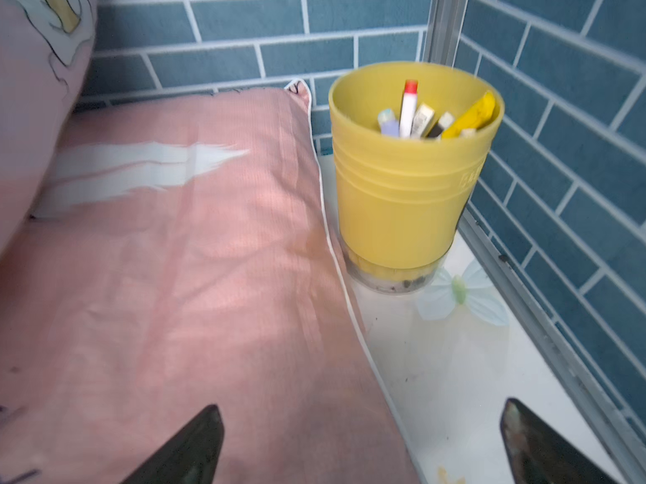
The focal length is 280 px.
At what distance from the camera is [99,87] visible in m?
0.35

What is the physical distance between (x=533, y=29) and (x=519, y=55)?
2.3 centimetres

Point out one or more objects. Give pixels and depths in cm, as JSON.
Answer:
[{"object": "salmon-pink pillowcase", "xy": [208, 297], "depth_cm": 18.2}, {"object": "yellow pen cup", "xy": [405, 189], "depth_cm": 17.5}, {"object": "floral bench", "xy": [448, 384], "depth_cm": 22.1}]

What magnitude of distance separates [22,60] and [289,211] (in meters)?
0.19

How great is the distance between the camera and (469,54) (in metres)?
0.34

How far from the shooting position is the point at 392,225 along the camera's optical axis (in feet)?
0.66

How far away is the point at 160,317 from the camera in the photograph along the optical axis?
0.577ft

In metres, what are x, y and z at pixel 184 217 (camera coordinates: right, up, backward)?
(-0.107, 0.017, -0.233)

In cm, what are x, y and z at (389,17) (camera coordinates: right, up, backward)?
(8.4, 25.8, -34.6)

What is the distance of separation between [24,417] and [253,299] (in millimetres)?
110

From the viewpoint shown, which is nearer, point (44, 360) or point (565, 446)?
point (565, 446)

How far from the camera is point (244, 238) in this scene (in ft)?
0.71

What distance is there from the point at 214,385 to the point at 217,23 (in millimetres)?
347

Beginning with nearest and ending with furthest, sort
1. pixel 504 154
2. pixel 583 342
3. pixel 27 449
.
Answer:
pixel 27 449
pixel 583 342
pixel 504 154

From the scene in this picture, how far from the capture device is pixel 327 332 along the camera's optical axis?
16.9cm

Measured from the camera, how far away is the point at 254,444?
129 mm

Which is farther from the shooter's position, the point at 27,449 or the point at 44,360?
the point at 44,360

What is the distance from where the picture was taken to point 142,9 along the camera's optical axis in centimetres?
31.3
